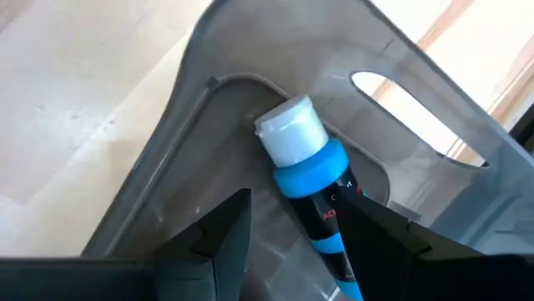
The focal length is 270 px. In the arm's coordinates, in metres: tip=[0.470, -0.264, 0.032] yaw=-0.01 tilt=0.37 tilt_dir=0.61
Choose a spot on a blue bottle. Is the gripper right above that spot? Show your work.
Blue bottle: at (314, 176)
Where the gripper would land: (291, 191)
Gap right in the picture ≈ 0.009 m
Gap up in the picture ≈ 0.007 m
Picture right, in the arm's axes = (cos(yaw), sin(yaw)) = (cos(-0.01), sin(-0.01)) = (1.000, -0.010)
Picture up, in the arm's axes = (-sin(yaw), cos(yaw)) = (0.010, 1.000)
Move = gap right × picture right + gap up × picture up = 0.009 × (1.000, -0.010) + 0.007 × (0.010, 1.000) = (0.009, 0.007) m
New position = tip + move = (0.470, -0.264) + (0.009, 0.007) = (0.479, -0.257) m
Length of the move = √(0.009² + 0.007²) = 0.011 m
Lined up (within 0.02 m)? 0.011 < 0.02, so yes
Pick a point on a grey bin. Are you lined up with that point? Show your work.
Grey bin: at (275, 49)
Where the gripper would land: (291, 191)
Gap right in the picture ≈ 0.001 m
Gap up in the picture ≈ 0.064 m
Picture right, in the arm's axes = (cos(yaw), sin(yaw)) = (cos(-0.01), sin(-0.01)) = (1.000, -0.010)
Picture up, in the arm's axes = (-sin(yaw), cos(yaw)) = (0.010, 1.000)
Move = gap right × picture right + gap up × picture up = 0.001 × (1.000, -0.010) + 0.064 × (0.010, 1.000) = (0.002, 0.064) m
New position = tip + move = (0.470, -0.264) + (0.002, 0.064) = (0.472, -0.200) m
Length of the move = √(0.002² + 0.064²) = 0.064 m
Lined up (within 0.02 m)? 0.064 ≥ 0.02, so no
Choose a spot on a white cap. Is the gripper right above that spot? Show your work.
White cap: at (292, 134)
Where the gripper would land: (291, 191)
Gap right in the picture ≈ 0.001 m
Gap up in the picture ≈ 0.025 m
Picture right, in the arm's axes = (cos(yaw), sin(yaw)) = (cos(-0.01), sin(-0.01)) = (1.000, -0.010)
Picture up, in the arm's axes = (-sin(yaw), cos(yaw)) = (0.010, 1.000)
Move = gap right × picture right + gap up × picture up = 0.001 × (1.000, -0.010) + 0.025 × (0.010, 1.000) = (0.001, 0.025) m
New position = tip + move = (0.470, -0.264) + (0.001, 0.025) = (0.471, -0.239) m
Length of the move = √(0.001² + 0.025²) = 0.025 m
Lined up (within 0.02 m)? 0.025 ≥ 0.02, so no
